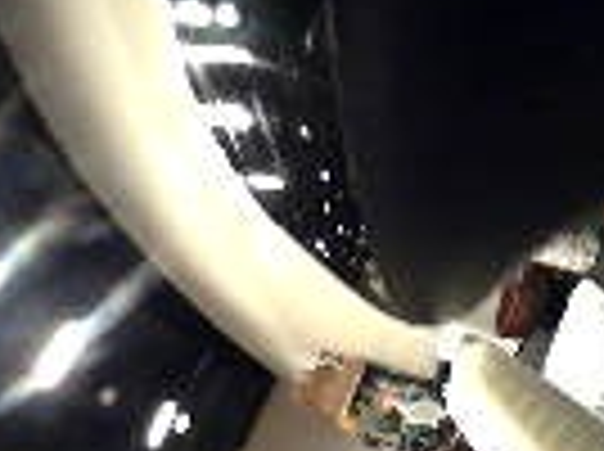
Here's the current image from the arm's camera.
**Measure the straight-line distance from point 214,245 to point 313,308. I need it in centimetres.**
Approximately 76.1 centimetres.

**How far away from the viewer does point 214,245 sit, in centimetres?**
Approximately 229.3 centimetres.

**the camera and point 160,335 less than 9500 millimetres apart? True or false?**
True.

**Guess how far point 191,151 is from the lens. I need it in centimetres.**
Approximately 152.1 centimetres.

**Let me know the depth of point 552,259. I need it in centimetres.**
Approximately 41.6 centimetres.

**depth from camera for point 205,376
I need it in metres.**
Approximately 5.095 metres.

